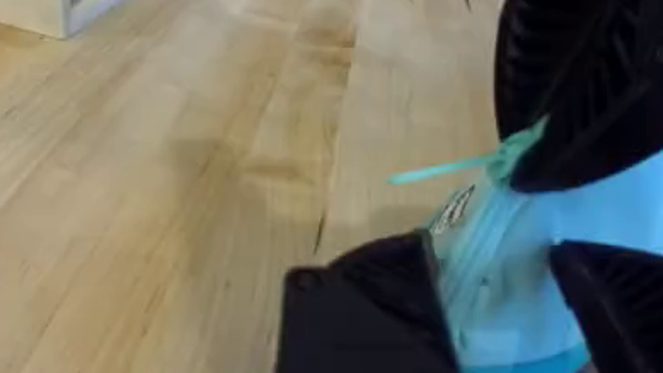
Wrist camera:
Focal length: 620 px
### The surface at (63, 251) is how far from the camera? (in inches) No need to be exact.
Approximately 10 in.

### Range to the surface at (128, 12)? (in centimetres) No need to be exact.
Around 45 cm.

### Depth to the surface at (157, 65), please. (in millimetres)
400 mm or so.

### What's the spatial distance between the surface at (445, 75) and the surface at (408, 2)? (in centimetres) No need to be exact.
Looks like 14 cm.

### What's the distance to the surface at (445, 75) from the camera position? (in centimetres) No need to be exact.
Approximately 48 cm.

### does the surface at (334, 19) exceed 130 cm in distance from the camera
no

